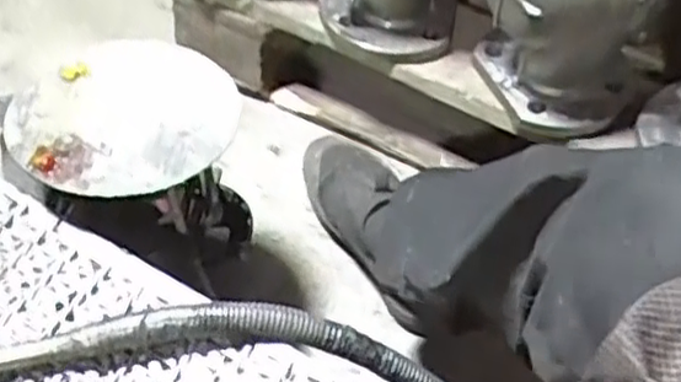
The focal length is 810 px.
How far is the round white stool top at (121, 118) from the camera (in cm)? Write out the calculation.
Edges: (3, 119), (239, 118)
Actual size ≈ 17.7 cm
Apparent size = √((239 - 3)² + (119 - 118)²) = 236 px
Depth = focal length × actual size / apparent size = 810 × 17.7 / 236 = 60.8 cm
